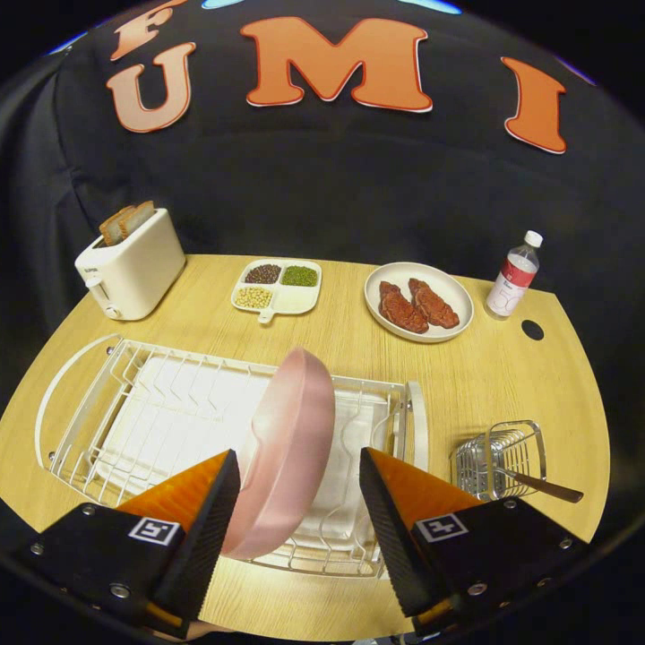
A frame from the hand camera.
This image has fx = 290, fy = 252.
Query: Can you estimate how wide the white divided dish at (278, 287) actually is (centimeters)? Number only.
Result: 15.2
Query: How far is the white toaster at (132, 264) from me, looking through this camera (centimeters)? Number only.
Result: 40.4
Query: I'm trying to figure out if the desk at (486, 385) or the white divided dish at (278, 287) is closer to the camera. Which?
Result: desk
